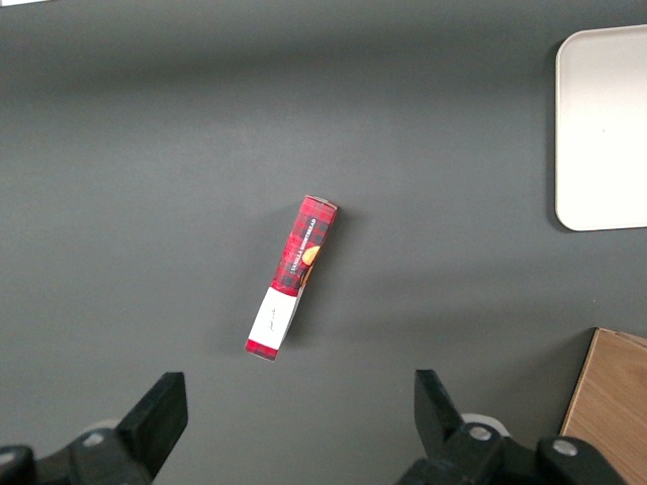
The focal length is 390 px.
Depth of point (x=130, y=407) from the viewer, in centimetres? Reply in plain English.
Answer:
The distance from the camera to point (x=130, y=407) is 62.4cm.
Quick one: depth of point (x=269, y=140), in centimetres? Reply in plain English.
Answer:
Point (x=269, y=140) is at a depth of 53.8cm.
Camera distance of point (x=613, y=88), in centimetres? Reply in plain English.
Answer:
From where the picture was taken, point (x=613, y=88) is about 51.8cm away.
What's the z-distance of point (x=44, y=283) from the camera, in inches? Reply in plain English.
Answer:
From the viewpoint of this photo, point (x=44, y=283) is 22.5in away.
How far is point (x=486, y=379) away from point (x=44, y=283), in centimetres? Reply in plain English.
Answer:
In the real scene, point (x=486, y=379) and point (x=44, y=283) are separated by 66.3cm, point to point.
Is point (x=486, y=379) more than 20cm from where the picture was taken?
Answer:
yes
